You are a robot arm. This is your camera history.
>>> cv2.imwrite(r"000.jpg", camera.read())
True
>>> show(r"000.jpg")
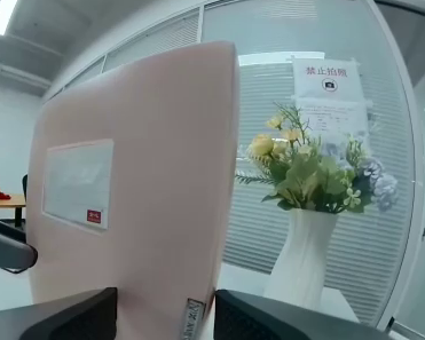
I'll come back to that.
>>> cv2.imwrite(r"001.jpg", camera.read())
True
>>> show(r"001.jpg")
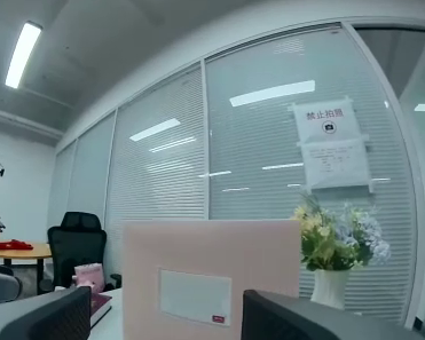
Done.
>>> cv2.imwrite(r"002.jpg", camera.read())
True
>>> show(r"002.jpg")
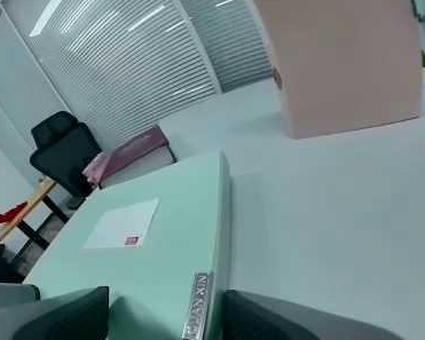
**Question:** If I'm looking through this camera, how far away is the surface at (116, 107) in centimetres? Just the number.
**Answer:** 105.3

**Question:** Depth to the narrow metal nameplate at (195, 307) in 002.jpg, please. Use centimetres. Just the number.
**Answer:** 6.5

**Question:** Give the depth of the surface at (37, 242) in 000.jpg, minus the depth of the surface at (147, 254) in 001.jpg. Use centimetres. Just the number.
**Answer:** -10.4

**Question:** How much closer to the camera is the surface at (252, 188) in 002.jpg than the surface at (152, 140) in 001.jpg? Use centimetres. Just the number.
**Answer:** 115.0

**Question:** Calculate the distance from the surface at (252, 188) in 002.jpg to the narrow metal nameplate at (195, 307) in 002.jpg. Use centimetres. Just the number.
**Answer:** 14.7

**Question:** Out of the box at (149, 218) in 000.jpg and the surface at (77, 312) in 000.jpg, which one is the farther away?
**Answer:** box at (149, 218) in 000.jpg

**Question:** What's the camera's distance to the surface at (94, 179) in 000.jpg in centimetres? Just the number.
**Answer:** 9.4

